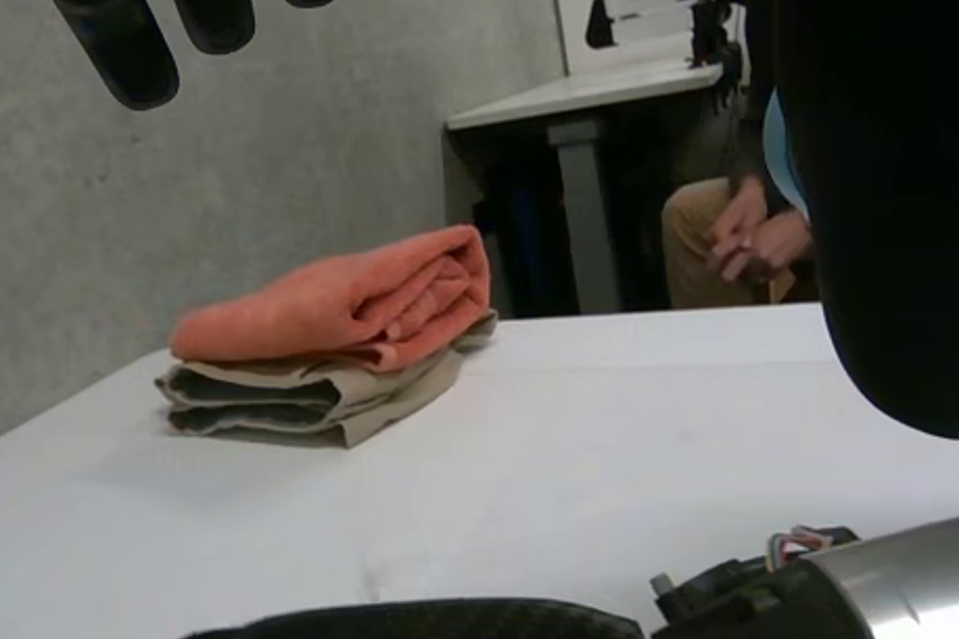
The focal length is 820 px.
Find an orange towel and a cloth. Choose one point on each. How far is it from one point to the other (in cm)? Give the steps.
Orange towel: at (383, 308), depth: about 60.5 cm
Cloth: at (326, 401), depth: about 59.9 cm
Difference in the image plane: about 8.0 cm
Depth difference = 60.5 - 59.9 = 0.6 cm
Straight-line distance = sqrt(difference in the image plane^2 + depth difference^2) = sqrt(8.0^2 + 0.6^2) = 8.0 cm
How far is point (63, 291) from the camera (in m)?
0.87
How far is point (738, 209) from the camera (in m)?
1.32
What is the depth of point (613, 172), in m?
1.83
